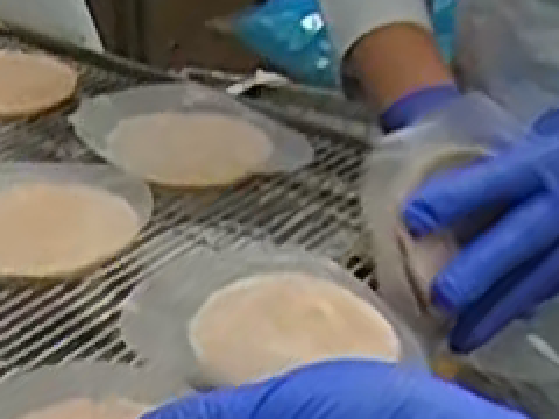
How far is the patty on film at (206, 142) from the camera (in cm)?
70.1
